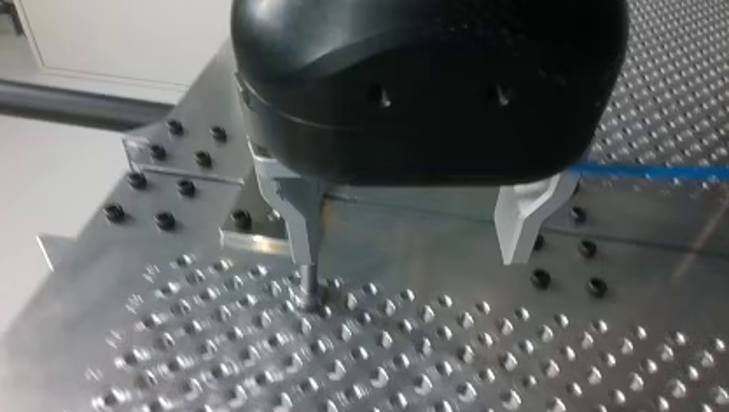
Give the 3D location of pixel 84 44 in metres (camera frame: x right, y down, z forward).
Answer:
(-0.864, -0.500, 1.668)

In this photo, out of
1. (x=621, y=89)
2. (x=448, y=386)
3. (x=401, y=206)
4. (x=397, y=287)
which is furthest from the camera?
(x=621, y=89)

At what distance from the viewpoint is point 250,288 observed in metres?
0.274

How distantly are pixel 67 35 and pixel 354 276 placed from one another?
68.22 inches

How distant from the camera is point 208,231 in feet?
0.993

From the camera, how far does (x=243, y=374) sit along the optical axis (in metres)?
0.238

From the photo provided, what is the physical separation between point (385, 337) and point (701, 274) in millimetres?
194

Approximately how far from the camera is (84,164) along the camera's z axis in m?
1.436

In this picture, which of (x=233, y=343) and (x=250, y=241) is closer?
(x=233, y=343)

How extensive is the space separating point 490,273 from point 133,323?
0.610ft

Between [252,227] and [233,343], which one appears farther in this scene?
[252,227]

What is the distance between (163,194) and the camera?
0.324m

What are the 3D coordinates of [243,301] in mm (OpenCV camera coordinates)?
(-61, 48, 269)

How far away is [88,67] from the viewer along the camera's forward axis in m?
1.722

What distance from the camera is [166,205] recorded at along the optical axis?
317 mm

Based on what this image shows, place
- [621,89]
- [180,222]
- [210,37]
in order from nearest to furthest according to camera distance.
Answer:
[180,222], [621,89], [210,37]

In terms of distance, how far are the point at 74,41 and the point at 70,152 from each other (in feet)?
1.387

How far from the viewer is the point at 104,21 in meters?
1.607

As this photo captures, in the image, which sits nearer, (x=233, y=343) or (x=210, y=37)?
(x=233, y=343)

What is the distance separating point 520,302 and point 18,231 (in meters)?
1.312

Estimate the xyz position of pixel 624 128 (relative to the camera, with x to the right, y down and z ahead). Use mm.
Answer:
(207, -62, 425)

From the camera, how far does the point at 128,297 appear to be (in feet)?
0.870
